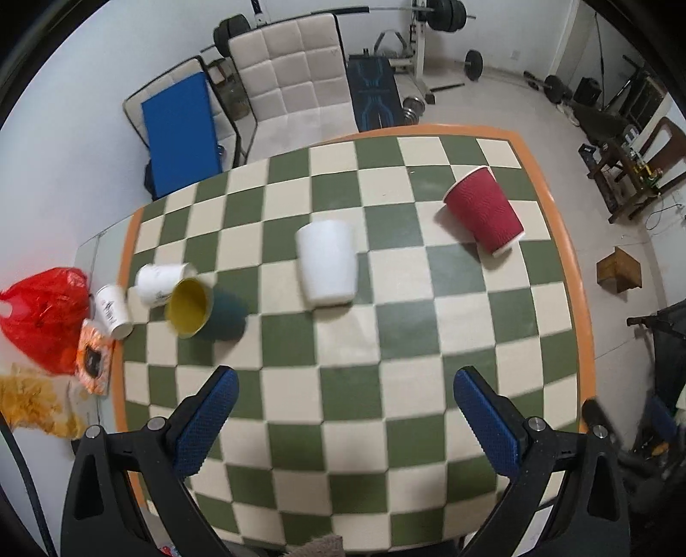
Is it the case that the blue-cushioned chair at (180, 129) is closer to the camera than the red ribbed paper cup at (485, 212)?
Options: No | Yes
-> No
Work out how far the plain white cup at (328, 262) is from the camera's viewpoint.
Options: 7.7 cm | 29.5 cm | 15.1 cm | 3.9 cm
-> 29.5 cm
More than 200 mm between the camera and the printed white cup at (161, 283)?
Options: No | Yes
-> Yes
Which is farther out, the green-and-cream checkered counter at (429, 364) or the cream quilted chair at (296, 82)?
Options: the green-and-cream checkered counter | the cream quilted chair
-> the cream quilted chair
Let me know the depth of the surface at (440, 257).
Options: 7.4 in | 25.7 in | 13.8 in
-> 13.8 in
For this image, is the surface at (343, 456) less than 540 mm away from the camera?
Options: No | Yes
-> Yes
